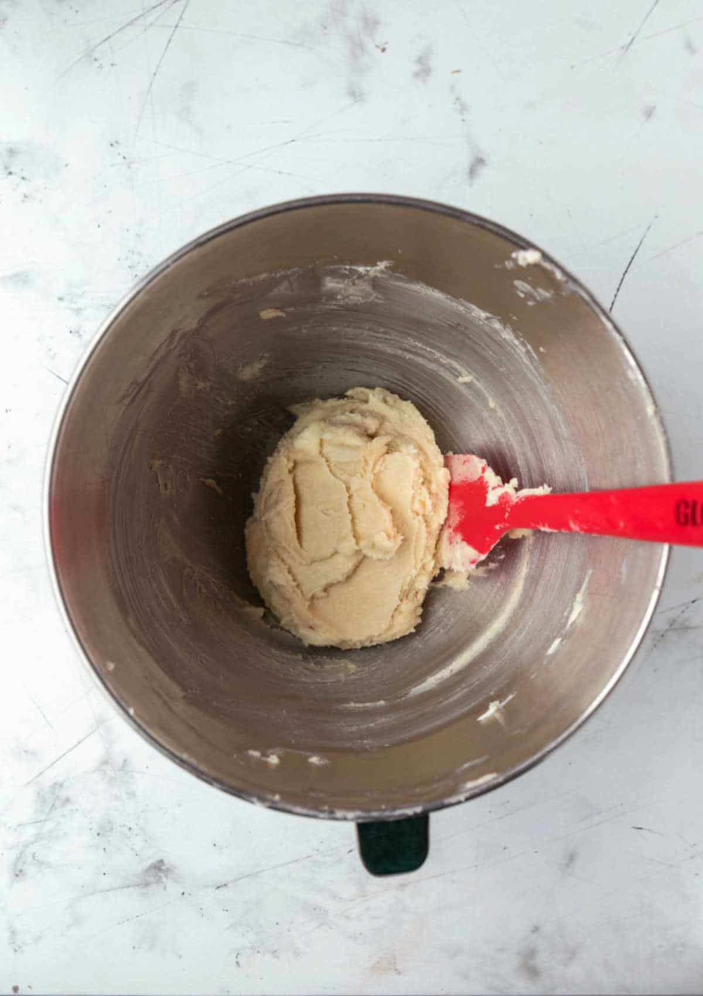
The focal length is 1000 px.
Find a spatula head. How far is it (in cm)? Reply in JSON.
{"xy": [474, 511], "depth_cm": 42.7}
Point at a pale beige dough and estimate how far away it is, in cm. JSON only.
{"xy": [350, 521], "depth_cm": 43.0}
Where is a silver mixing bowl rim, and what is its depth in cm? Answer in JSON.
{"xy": [88, 358], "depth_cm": 33.4}
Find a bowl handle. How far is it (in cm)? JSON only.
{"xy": [394, 844], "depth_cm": 37.3}
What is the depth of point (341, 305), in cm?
41.0
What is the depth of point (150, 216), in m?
0.43
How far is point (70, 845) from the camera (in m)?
0.45
